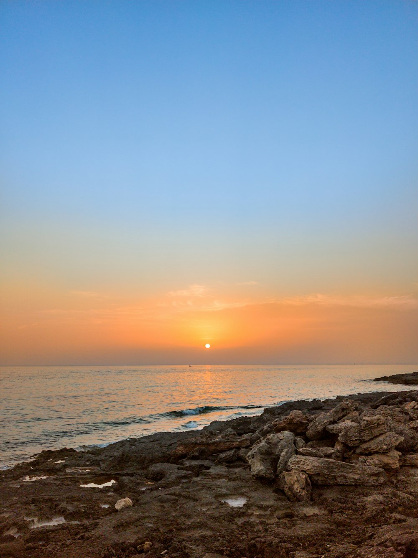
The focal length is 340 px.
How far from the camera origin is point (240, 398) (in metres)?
44.9

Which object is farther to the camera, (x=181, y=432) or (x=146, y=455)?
(x=181, y=432)

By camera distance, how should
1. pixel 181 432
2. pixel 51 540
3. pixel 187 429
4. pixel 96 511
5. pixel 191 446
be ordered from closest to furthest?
pixel 51 540
pixel 96 511
pixel 191 446
pixel 181 432
pixel 187 429

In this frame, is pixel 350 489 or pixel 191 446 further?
pixel 191 446

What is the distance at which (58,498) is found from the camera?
362 inches

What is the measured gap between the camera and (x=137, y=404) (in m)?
36.5

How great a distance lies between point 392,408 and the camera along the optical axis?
1558 centimetres

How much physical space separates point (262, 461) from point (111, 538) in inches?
196

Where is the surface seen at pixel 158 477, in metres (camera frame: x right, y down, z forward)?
(-1.68, 6.64, 11.35)

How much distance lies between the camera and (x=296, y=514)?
293 inches

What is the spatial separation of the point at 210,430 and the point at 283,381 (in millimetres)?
63498

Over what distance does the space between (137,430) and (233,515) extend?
17.0 metres

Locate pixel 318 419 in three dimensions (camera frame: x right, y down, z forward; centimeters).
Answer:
(408, 522, 1261)

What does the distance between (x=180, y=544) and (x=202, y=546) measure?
1.33 ft

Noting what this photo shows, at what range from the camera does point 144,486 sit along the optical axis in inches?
405

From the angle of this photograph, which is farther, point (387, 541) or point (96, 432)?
point (96, 432)

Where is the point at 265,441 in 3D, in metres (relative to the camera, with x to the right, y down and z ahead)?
(1.90, 5.48, 11.48)

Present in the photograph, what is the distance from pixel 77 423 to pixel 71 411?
262 inches

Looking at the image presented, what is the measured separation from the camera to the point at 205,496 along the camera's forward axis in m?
8.85

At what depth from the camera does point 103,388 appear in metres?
58.8

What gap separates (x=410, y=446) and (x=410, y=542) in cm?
634

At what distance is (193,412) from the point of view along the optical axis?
32438 millimetres

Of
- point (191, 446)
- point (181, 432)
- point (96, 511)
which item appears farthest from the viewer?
point (181, 432)
